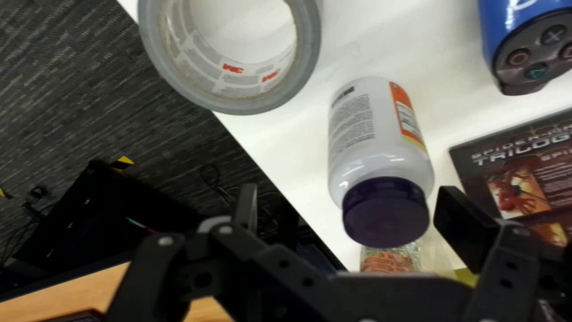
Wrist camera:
Tell me how far it is between the printed case at <519, 184> and the dark cap at <385, 213>. I need it in cm.
=> The 3D distance between the printed case at <519, 184> and the dark cap at <385, 213> comes to 13.0 cm.
Can you measure the container at <377, 130> to pixel <346, 276> in cm?
=> The Euclidean distance from the container at <377, 130> to pixel <346, 276> measures 11.0 cm.
What's the camera depth reading for the container at <377, 130> in cm?
=> The camera is separated from the container at <377, 130> by 18.7 cm.
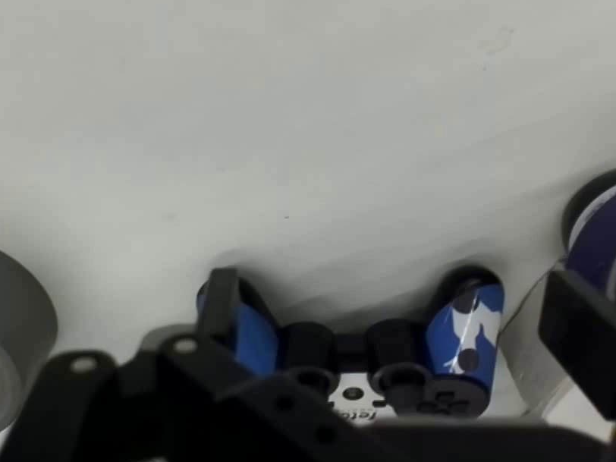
Tell me how far it is between pixel <378, 381> and the game controller at <352, 353>. I need it in cm.
=> The 3D distance between pixel <378, 381> and the game controller at <352, 353> comes to 1.8 cm.
Can you measure pixel <120, 273> to pixel <192, 183> in cm?
=> The Euclidean distance from pixel <120, 273> to pixel <192, 183> measures 6.8 cm.
What's the camera depth reading for the game controller at <352, 353> in cm?
=> The camera is separated from the game controller at <352, 353> by 27.4 cm.
